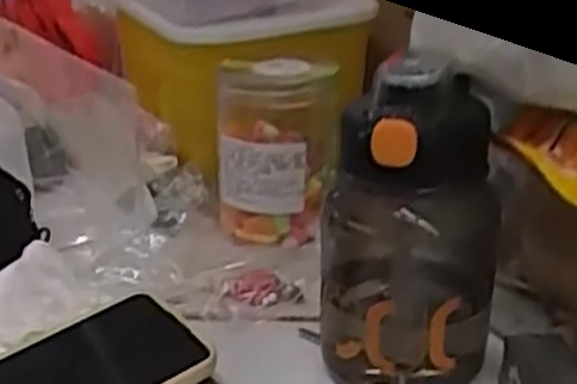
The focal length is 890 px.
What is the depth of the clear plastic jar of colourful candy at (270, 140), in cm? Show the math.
Edges: (275, 58), (275, 244)
True size ~ 13.4 cm
Apparent size = 244 - 58 = 186 px
Distance = focal length * true size / apparent size = 890 * 13.4 / 186 = 64.1 cm
